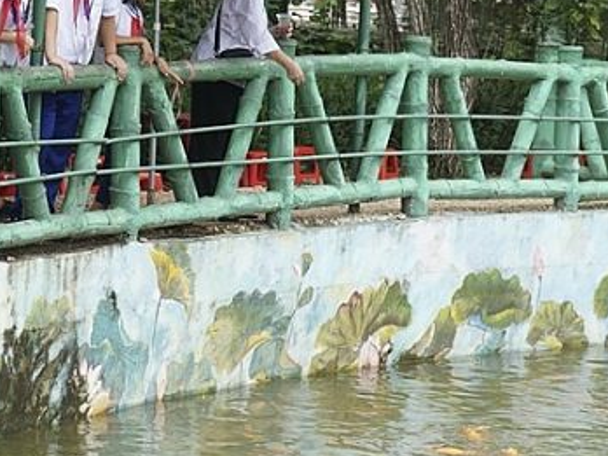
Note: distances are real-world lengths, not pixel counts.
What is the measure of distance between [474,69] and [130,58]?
2767 mm

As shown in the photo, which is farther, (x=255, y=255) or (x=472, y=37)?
(x=472, y=37)

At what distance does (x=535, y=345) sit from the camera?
12.7 meters

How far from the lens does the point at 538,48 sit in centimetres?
1297

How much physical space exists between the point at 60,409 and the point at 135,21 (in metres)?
2.56

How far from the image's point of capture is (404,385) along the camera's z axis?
37.2 ft

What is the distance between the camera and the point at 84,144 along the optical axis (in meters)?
9.76

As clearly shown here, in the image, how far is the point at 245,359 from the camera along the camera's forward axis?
10.9 m

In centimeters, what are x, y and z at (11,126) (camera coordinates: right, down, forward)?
(-127, -44, 939)

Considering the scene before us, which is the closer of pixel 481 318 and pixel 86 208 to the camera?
pixel 86 208

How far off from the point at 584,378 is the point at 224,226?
89.6 inches

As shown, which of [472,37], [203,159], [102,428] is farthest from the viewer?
[472,37]

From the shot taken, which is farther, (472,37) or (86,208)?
(472,37)

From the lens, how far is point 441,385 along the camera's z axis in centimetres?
1142

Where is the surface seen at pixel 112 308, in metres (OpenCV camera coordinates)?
(-0.88, 0.37, 9.92)

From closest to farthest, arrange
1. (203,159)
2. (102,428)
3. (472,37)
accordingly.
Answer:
(102,428), (203,159), (472,37)

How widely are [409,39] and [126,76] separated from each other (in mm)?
2365

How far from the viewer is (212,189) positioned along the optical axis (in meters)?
11.3

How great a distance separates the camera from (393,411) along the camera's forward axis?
1058 centimetres

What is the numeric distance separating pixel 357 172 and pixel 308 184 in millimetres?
276

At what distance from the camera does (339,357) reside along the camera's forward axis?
11488mm

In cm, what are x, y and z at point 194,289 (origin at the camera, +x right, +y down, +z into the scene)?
(-53, 29, 1046)

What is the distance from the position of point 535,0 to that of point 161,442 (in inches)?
357
